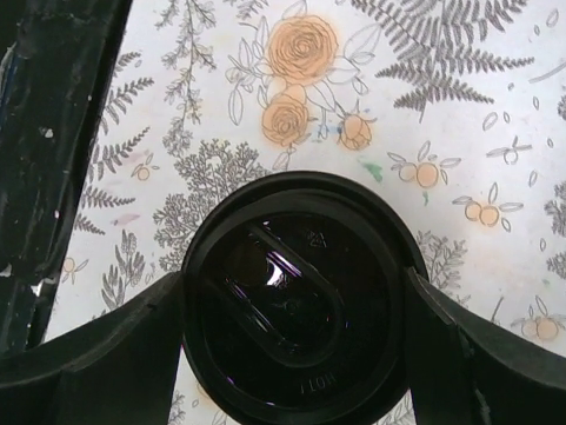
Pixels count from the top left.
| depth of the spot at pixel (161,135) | 27.7 centimeters |
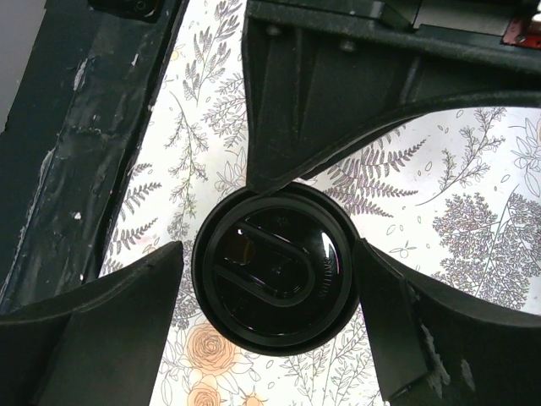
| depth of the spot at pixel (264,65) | 13.1 centimeters |
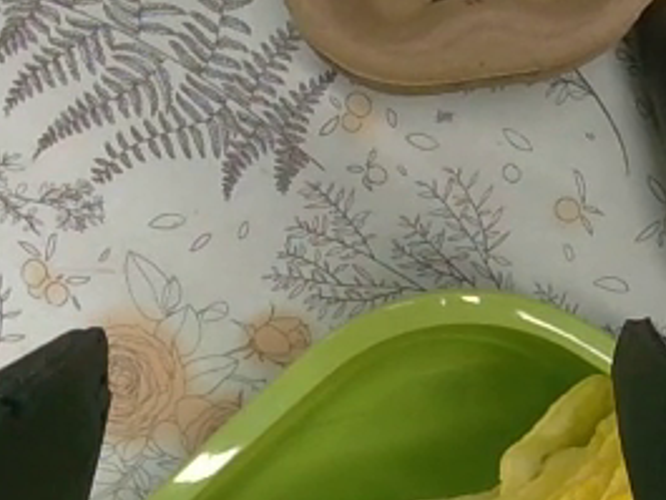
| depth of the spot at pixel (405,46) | 26.0 centimeters |
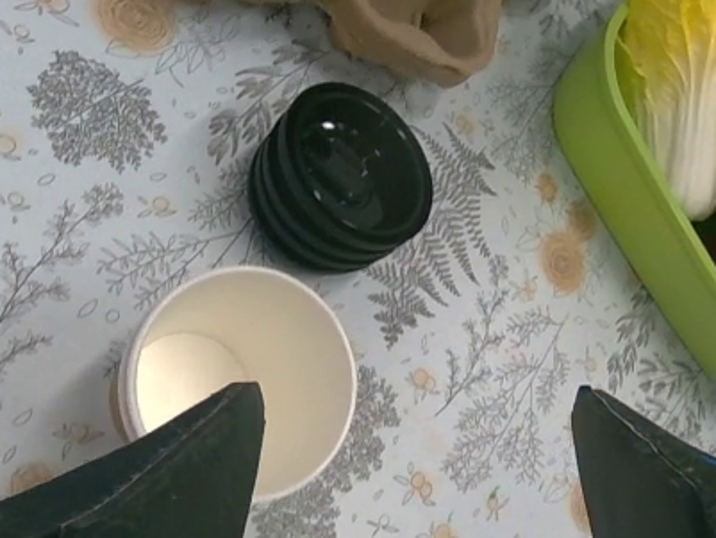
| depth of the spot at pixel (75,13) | 36.8 centimeters |
